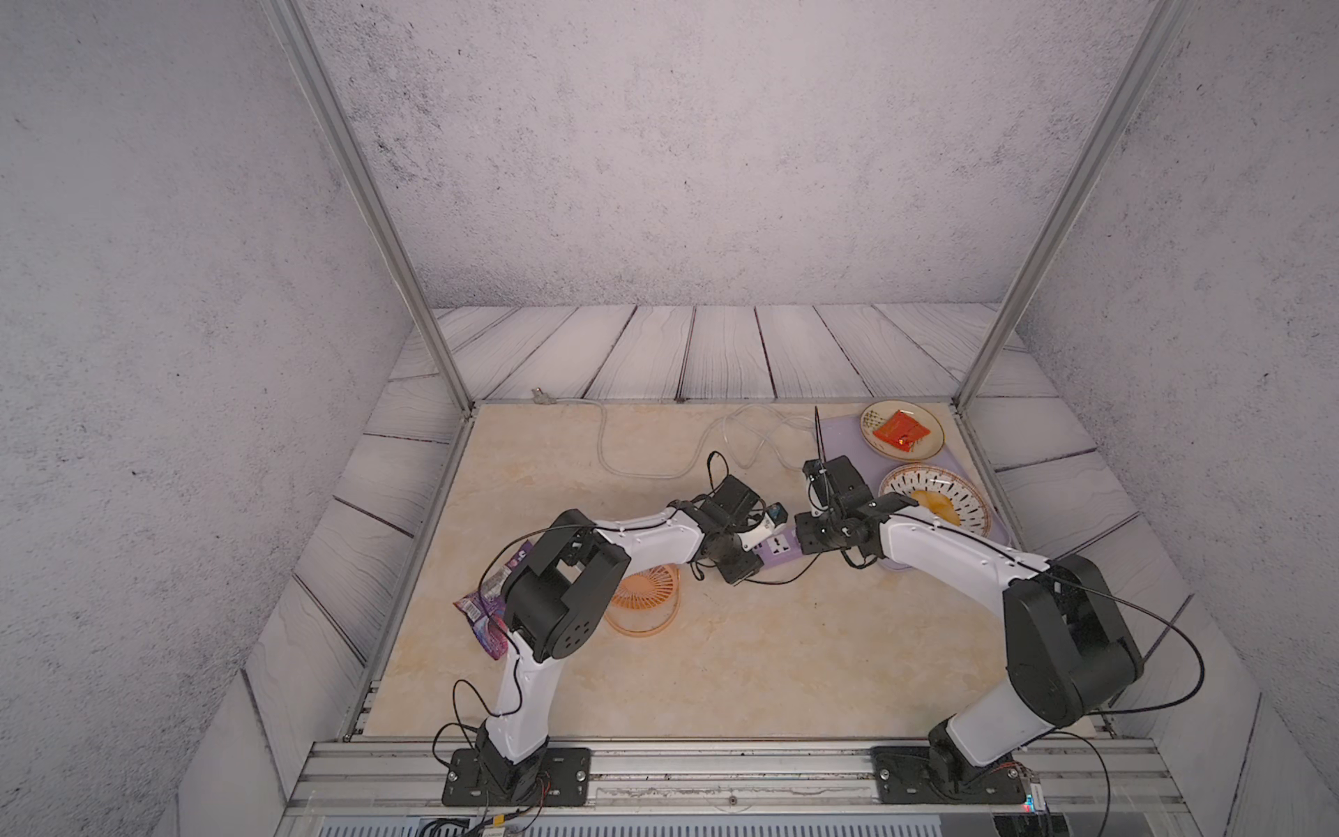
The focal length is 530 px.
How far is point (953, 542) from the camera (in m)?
0.56
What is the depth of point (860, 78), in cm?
78.5
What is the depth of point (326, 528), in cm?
79.3
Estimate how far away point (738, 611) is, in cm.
90.8
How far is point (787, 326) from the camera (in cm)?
110.5
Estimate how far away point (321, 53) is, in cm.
75.4
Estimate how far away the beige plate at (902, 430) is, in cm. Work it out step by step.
Edge pixels: (859, 430), (944, 430)
Real size: about 18.0 cm
Apparent size = 944 - 859 = 85 px
Depth = focal length * real size / apparent size = 530 * 18.0 / 85 = 112.2 cm
